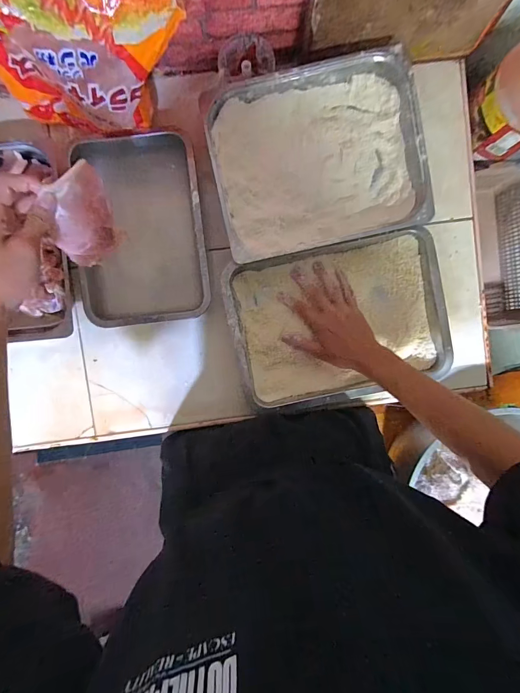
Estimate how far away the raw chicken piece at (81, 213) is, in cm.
44.1
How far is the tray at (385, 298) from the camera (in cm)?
56.3
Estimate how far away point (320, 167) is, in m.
0.494
